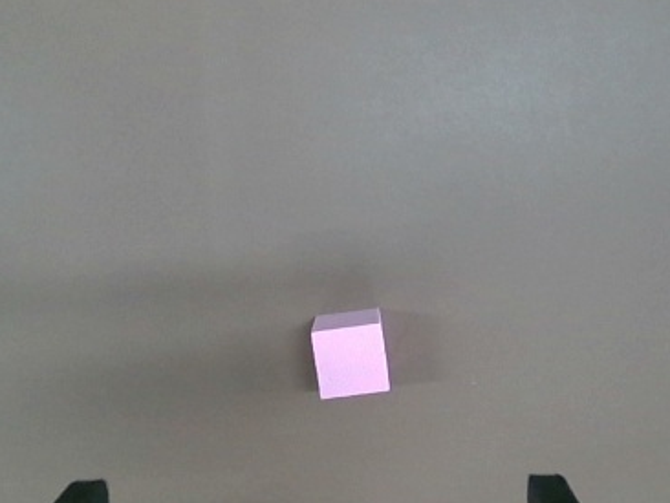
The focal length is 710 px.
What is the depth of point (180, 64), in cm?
63.9
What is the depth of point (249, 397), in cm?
67.0
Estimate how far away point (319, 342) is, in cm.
60.6
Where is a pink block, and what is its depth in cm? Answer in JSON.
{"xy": [348, 339], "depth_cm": 60.5}
